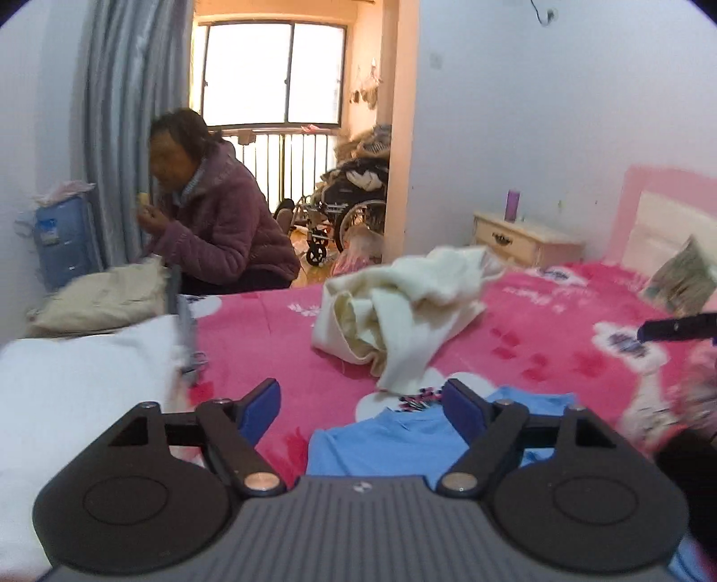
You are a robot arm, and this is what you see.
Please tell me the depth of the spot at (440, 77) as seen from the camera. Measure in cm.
approx. 149.8 cm

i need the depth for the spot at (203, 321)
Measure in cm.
approx. 64.4 cm

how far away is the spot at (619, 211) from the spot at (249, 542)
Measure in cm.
approx. 176.0 cm

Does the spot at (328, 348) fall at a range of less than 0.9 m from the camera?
yes

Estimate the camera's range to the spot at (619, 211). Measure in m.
approx. 1.189 m

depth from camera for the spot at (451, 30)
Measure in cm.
approx. 137.2 cm

